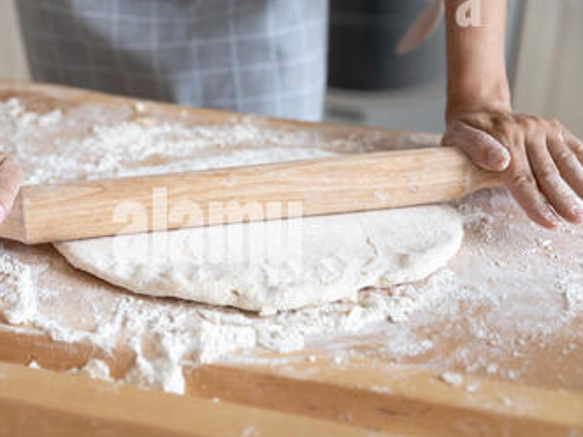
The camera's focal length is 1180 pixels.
Operator: Longest side of the dough at (278,258) — how long? Tell me briefly.
Robot: 11.3 inches end to end.
